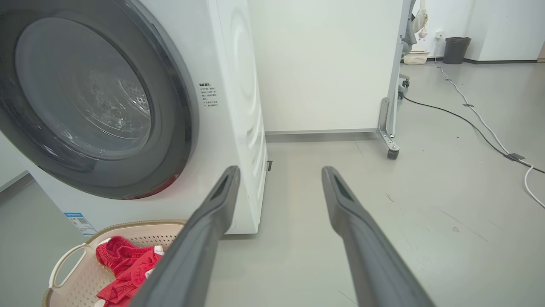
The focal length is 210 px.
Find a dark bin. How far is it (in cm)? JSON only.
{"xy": [457, 43], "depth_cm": 225.7}
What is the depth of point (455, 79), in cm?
180.0
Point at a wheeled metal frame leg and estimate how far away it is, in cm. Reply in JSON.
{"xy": [385, 103], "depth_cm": 94.1}
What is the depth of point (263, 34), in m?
0.84
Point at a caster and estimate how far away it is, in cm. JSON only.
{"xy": [392, 154], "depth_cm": 89.8}
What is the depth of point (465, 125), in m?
1.11
